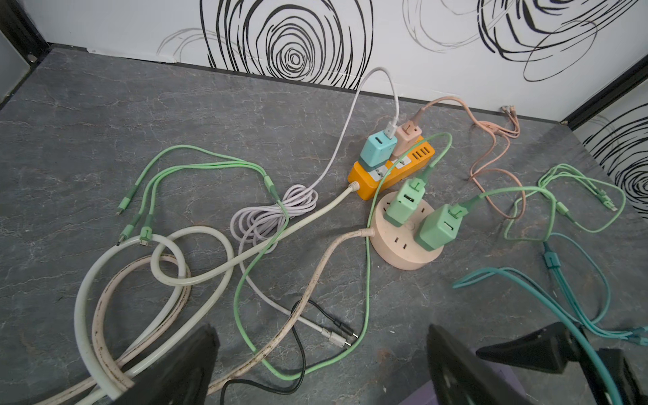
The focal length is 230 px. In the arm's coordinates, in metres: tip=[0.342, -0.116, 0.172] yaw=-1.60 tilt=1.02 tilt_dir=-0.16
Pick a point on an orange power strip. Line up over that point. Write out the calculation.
Orange power strip: pixel (417, 158)
Going straight down, the gripper lands at: (284, 345)
Offset right in the image ≈ 0.193 m
Offset up in the image ≈ 0.247 m
Image right, in the arm's axes = (cos(yaw), sin(yaw)) = (cos(-1.60), sin(-1.60)) = (-0.029, -1.000)
Image up, in the arm's axes = (-sin(yaw), cos(yaw)) = (1.000, -0.029)
Move = offset right · image right + offset up · image up = 0.193 · (-0.029, -1.000) + 0.247 · (1.000, -0.029) = (0.241, -0.200) m
New position = tip + move = (0.342, -0.116) + (0.241, -0.200) = (0.583, -0.316) m
Length of the move = √(0.241² + (-0.200)²) = 0.313 m
Already lined up (within 0.02 m)? 0.313 ≥ 0.02, so no
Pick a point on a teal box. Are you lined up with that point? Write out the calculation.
Teal box: pixel (379, 146)
Going straight down, the gripper lands at: (284, 345)
Offset right in the image ≈ 0.100 m
Offset up in the image ≈ 0.208 m
Image right, in the arm's axes = (cos(yaw), sin(yaw)) = (cos(-1.60), sin(-1.60)) = (-0.029, -1.000)
Image up, in the arm's axes = (-sin(yaw), cos(yaw)) = (1.000, -0.029)
Move = offset right · image right + offset up · image up = 0.100 · (-0.029, -1.000) + 0.208 · (1.000, -0.029) = (0.205, -0.106) m
New position = tip + move = (0.342, -0.116) + (0.205, -0.106) = (0.547, -0.222) m
Length of the move = √(0.205² + (-0.106)²) = 0.231 m
Lined up (within 0.02 m)? 0.231 ≥ 0.02, so no
